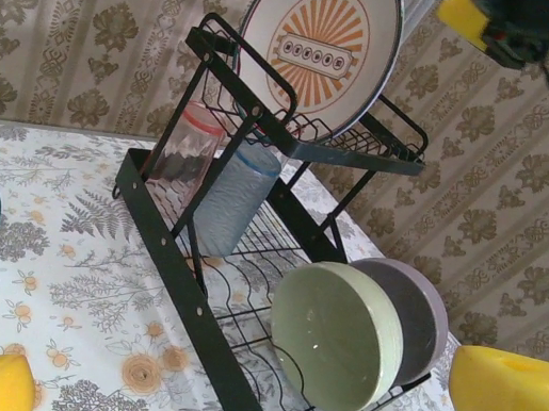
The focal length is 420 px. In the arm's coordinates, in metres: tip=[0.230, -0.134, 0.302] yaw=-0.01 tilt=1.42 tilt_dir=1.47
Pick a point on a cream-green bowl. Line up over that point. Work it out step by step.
Cream-green bowl: pixel (334, 335)
Going straight down, the gripper lands: below the image
Error right in the image ≈ 0.239 m
Error up in the image ≈ 0.242 m
Image right, in the arm's axes = (cos(yaw), sin(yaw)) = (cos(-0.01), sin(-0.01)) = (1.000, -0.010)
Image up, in the arm's axes = (-sin(yaw), cos(yaw)) = (0.010, 1.000)
Move = error right · image right + error up · image up = 0.239 · (1.000, -0.010) + 0.242 · (0.010, 1.000) = (0.241, 0.240) m
Target = tip + move = (0.230, -0.134) + (0.241, 0.240) = (0.471, 0.106) m
Distance to move = √(0.241² + 0.240²) = 0.340 m
Already lined up (within 0.02 m)? 0.340 ≥ 0.02, so no
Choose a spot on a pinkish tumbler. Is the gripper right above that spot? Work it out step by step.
Pinkish tumbler: pixel (184, 154)
Going straight down, the gripper lands: below the image
Error right in the image ≈ 0.019 m
Error up in the image ≈ 0.396 m
Image right, in the arm's axes = (cos(yaw), sin(yaw)) = (cos(-0.01), sin(-0.01)) = (1.000, -0.010)
Image up, in the arm's axes = (-sin(yaw), cos(yaw)) = (0.010, 1.000)
Move = error right · image right + error up · image up = 0.019 · (1.000, -0.010) + 0.396 · (0.010, 1.000) = (0.023, 0.396) m
Target = tip + move = (0.230, -0.134) + (0.023, 0.396) = (0.253, 0.262) m
Distance to move = √(0.023² + 0.396²) = 0.397 m
Lined up (within 0.02 m)? 0.397 ≥ 0.02, so no
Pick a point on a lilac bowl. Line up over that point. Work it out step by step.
Lilac bowl: pixel (414, 319)
Going straight down, the gripper lands: below the image
Error right in the image ≈ 0.306 m
Error up in the image ≈ 0.247 m
Image right, in the arm's axes = (cos(yaw), sin(yaw)) = (cos(-0.01), sin(-0.01)) = (1.000, -0.010)
Image up, in the arm's axes = (-sin(yaw), cos(yaw)) = (0.010, 1.000)
Move = error right · image right + error up · image up = 0.306 · (1.000, -0.010) + 0.247 · (0.010, 1.000) = (0.308, 0.244) m
Target = tip + move = (0.230, -0.134) + (0.308, 0.244) = (0.538, 0.110) m
Distance to move = √(0.308² + 0.244²) = 0.393 m
Already lined up (within 0.02 m)? 0.393 ≥ 0.02, so no
